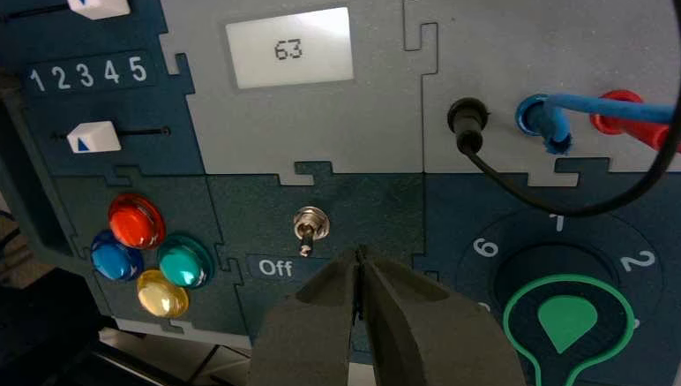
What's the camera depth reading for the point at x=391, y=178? about 15.3 cm
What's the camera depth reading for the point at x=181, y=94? about 16.2 cm
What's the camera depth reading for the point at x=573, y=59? about 12.0 cm
